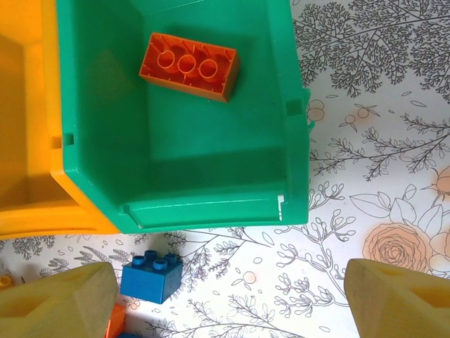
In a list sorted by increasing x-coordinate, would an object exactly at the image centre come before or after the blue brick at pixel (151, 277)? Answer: After.
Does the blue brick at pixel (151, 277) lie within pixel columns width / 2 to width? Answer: No.
